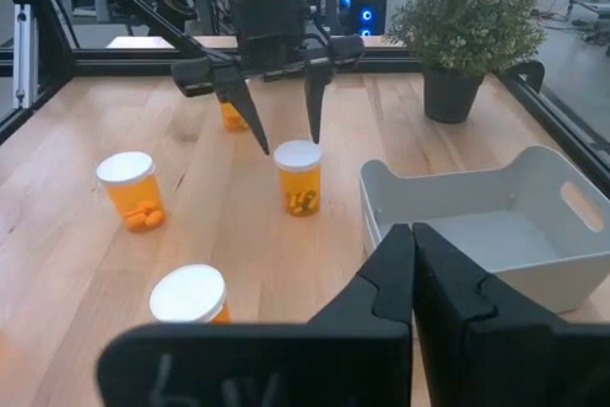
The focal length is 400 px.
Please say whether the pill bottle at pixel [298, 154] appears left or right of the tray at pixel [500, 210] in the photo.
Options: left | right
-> left
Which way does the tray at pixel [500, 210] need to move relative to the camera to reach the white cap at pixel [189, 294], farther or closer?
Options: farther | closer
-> closer
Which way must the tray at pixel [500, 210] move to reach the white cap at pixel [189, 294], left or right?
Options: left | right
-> left
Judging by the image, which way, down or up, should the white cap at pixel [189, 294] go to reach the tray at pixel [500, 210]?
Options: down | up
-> up
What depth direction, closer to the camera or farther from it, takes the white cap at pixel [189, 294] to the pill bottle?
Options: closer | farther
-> farther
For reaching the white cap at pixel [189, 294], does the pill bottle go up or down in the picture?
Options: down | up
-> down
